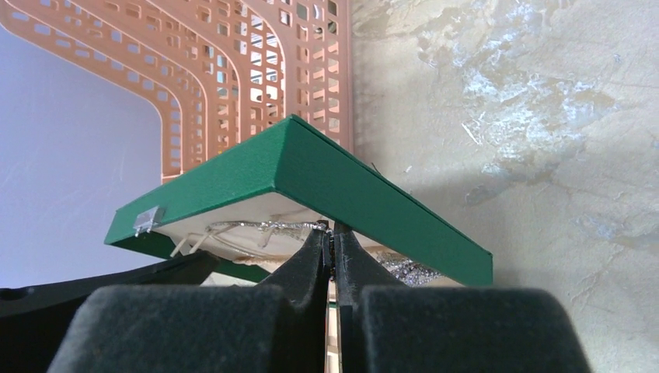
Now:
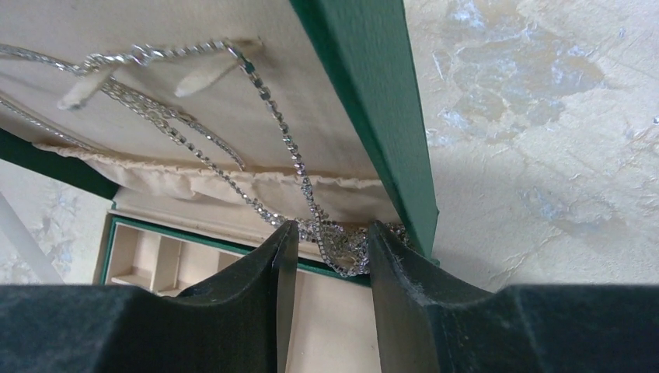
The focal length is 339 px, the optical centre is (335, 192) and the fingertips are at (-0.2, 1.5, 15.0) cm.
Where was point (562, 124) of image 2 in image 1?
[590, 152]
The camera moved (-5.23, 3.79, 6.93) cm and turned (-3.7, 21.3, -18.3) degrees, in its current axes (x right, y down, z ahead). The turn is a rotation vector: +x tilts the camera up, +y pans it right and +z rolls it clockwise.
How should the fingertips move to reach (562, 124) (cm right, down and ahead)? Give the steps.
In image 1: (590, 152)
Lens distortion: small
Without the rotation = (590, 152) rotated by (3.7, -21.3, 18.3) degrees = (435, 189)
Disparity in x = 435 − 562 = -127 px
Pixels from centre = 435 − 335 = 100 px
Depth = (focal length × move right − pixels from centre × move ahead) ÷ disparity = (339 × (-5.23) − 100 × 6.93) ÷ (-127) = (-1772.97 − 693) ÷ (-127) = -2465.97 ÷ (-127) = 19.4 cm
Right of the camera = (x − centre x) × depth ÷ focal length = (562 − 335) × 19.4 ÷ 339 = 13.0 cm
Down from the camera = (y − centre y) × depth ÷ focal length = (124 − 192) × 19.4 ÷ 339 = -3.9 cm
From the fingertips = (right, down, depth) − fingertips = (13.0, -3.9, 19.4) − (-0.2, 1.5, 15.0) = (13.2, -5.4, 4.4) cm
Is that point where the fingertips would close? no
